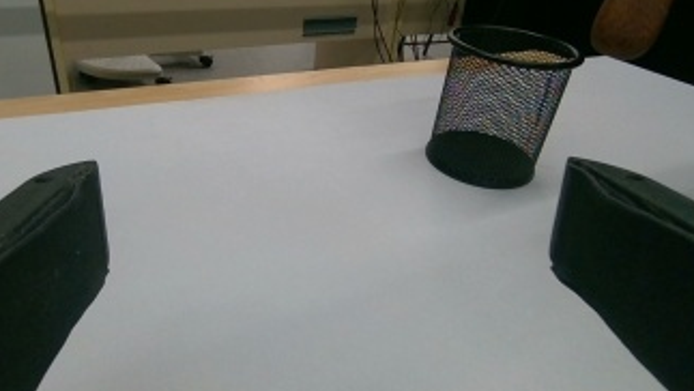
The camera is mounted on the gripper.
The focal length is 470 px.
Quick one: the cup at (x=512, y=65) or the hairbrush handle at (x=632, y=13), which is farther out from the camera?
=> the cup
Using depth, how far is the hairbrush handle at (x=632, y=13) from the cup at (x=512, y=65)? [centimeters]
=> roughly 6.7cm
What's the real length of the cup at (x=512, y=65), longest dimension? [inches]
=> roughly 4.9in
